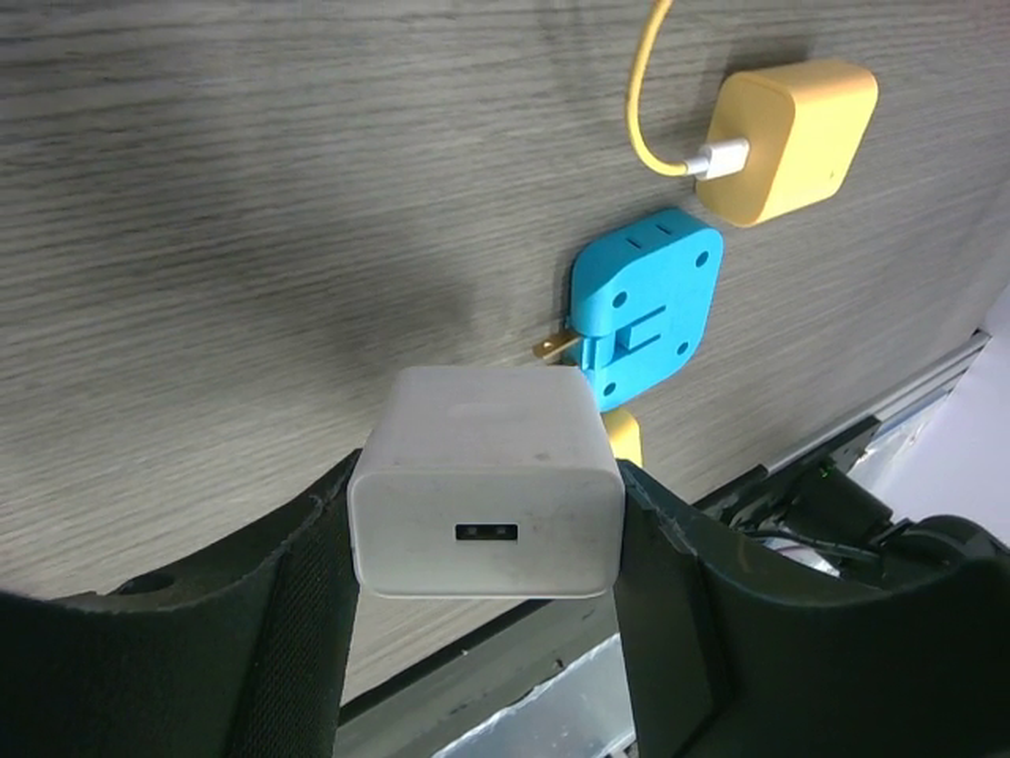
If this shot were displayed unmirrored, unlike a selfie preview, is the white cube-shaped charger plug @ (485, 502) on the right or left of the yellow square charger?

Left.

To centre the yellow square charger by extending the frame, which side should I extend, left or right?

Right.

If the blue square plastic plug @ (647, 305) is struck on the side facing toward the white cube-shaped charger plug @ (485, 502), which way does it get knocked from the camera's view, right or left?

Right.

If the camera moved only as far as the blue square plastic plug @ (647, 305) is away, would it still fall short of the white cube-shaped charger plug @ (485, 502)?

No.

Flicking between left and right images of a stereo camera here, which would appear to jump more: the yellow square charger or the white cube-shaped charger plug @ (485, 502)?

The white cube-shaped charger plug.

